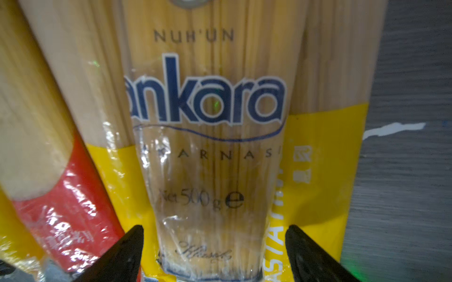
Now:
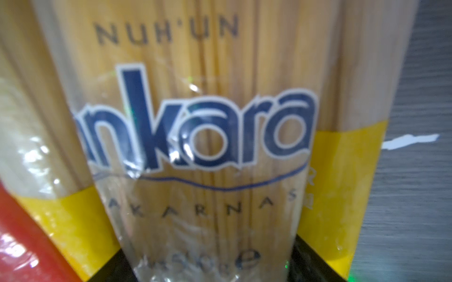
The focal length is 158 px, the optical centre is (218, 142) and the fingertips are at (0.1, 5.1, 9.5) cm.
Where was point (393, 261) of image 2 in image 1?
[391, 247]
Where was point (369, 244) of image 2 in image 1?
[366, 227]
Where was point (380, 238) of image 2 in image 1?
[376, 222]
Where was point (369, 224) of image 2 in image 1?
[364, 207]
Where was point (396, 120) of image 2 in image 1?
[384, 109]
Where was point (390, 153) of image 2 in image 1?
[380, 139]
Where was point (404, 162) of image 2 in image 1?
[394, 148]
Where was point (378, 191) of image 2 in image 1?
[371, 175]
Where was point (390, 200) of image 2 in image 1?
[383, 184]
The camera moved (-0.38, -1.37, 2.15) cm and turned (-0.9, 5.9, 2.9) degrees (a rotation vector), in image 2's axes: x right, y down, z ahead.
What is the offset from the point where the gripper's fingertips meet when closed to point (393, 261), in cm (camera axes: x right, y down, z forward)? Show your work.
In image 1: (391, 247)
Lens distortion: small
Without the rotation = (391, 247) rotated by (0.9, -5.9, -2.9) degrees = (362, 226)
Disparity in y = 226 − 261 = -35 px
Pixels from centre = 226 − 142 = 84 px
Depth = (focal length × move down − pixels from centre × move ahead) ÷ disparity = (158 × (-1.37) − 84 × 2.15) ÷ (-35) = (-216.46 − 180.6) ÷ (-35) = -397.06 ÷ (-35) = 11.3 cm
Right of the camera ≈ 12.5 cm
Down from the camera ≈ 8.0 cm
Offset = (right, down, depth) − fingertips = (12.5, 8.0, 11.3) − (0.1, 5.1, 9.5) = (12.4, 2.9, 1.8) cm
Between the fingers? no
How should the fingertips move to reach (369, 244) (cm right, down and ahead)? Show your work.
In image 1: (366, 227)
Lens distortion: small
Without the rotation = (366, 227) rotated by (0.9, -5.9, -2.9) degrees = (341, 210)
Disparity in y = 210 − 244 = -34 px
Pixels from centre = 210 − 142 = 68 px
Depth = (focal length × move down − pixels from centre × move ahead) ÷ disparity = (158 × (-1.37) − 68 × 2.15) ÷ (-34) = (-216.46 − 146.2) ÷ (-34) = -362.66 ÷ (-34) = 10.7 cm
Right of the camera ≈ 10.3 cm
Down from the camera ≈ 6.5 cm
Offset = (right, down, depth) − fingertips = (10.3, 6.5, 10.7) − (0.1, 5.1, 9.5) = (10.2, 1.4, 1.2) cm
Between the fingers? no
